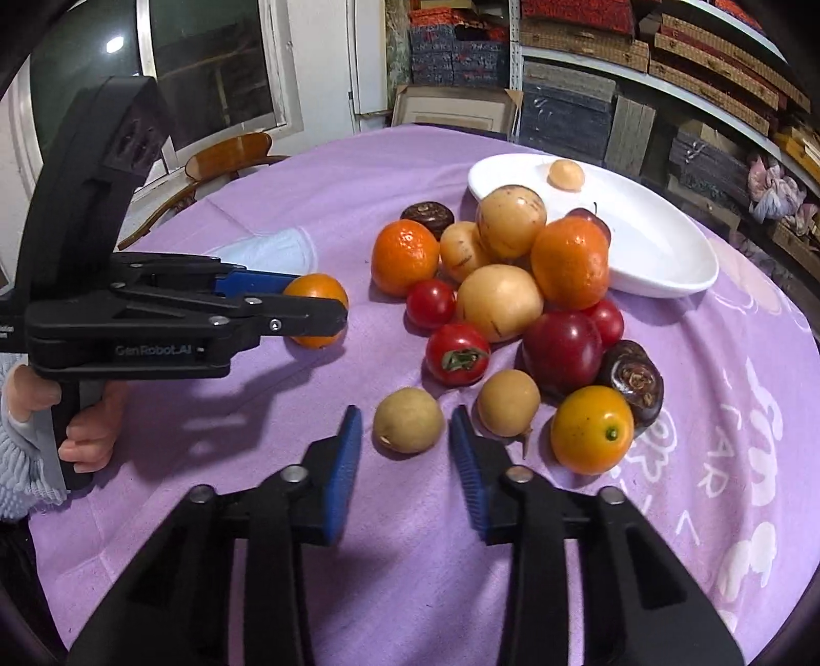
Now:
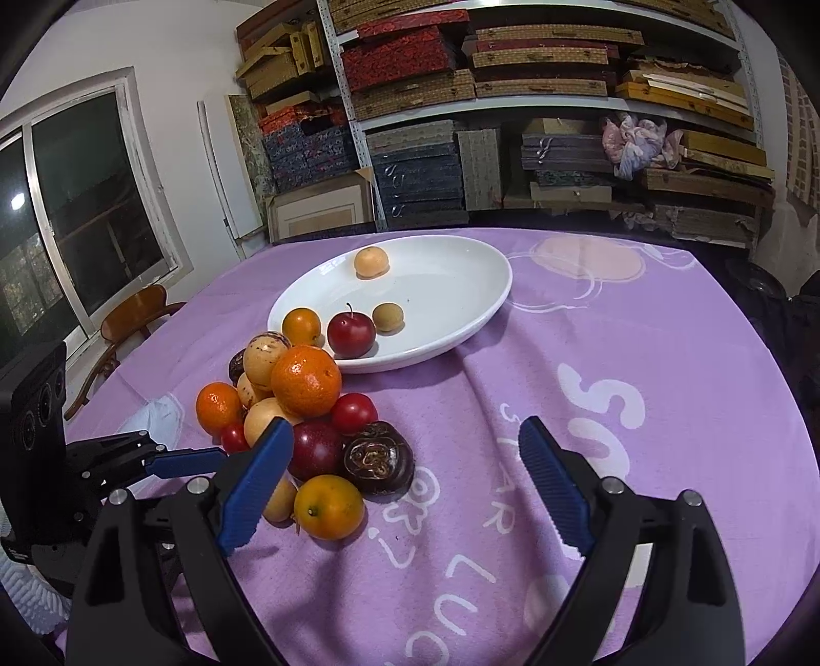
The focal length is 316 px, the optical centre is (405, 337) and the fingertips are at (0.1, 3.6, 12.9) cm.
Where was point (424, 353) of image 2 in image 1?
[655, 288]
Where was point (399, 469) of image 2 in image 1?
[656, 404]
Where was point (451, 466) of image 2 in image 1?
[685, 417]
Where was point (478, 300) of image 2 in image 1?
[685, 265]
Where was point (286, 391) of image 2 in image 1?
[573, 263]
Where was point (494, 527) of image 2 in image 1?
[704, 488]
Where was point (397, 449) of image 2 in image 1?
[655, 380]
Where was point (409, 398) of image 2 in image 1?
[638, 330]
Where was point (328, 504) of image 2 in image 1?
[625, 427]
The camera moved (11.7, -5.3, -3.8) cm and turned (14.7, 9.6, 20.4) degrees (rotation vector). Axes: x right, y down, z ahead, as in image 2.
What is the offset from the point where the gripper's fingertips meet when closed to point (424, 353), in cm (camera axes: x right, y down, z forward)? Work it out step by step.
Same point in image 1: (655, 288)
Lens distortion: too large to triangulate
Estimated depth: about 22.1 cm
Right of the camera = (x - centre x) * depth / focal length = (424 - 405) * 22.1 / 316 = 1.3 cm
Down from the camera = (y - centre y) * depth / focal length = (353 - 337) * 22.1 / 316 = 1.1 cm
Offset = (right, down, depth) - fingertips = (1.3, 1.1, 22.1) - (0.1, 3.6, 12.9) = (1.2, -2.5, 9.2) cm
Between the fingers? no
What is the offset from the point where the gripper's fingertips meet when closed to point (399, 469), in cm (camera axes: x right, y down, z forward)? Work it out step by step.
Same point in image 1: (656, 404)
Lens distortion: too large to triangulate
Estimated depth: about 16.6 cm
Right of the camera: about -0.3 cm
Down from the camera: about 7.4 cm
Offset = (right, down, depth) - fingertips = (-0.3, 7.4, 16.6) - (0.1, 3.6, 12.9) = (-0.4, 3.8, 3.7) cm
Between the fingers? no
